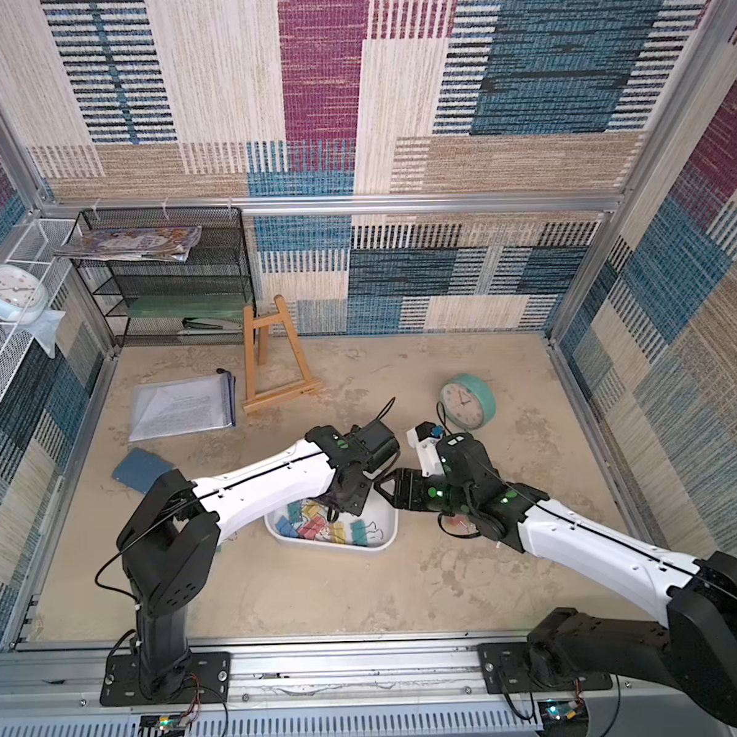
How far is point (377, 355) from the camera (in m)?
1.192
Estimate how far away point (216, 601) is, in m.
0.826
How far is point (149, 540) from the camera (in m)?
0.497
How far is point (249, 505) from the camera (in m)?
0.502
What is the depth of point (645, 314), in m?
0.929
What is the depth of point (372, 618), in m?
0.806
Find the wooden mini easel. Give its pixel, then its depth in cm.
(253, 400), 104.3 cm
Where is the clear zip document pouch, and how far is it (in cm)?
(164, 408), 108.4 cm
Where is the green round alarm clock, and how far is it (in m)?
(468, 400), 0.990 m
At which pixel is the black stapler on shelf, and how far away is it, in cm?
(190, 325), 112.7 cm
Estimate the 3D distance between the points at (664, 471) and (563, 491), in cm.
17.9
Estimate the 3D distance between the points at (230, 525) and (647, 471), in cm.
88.8
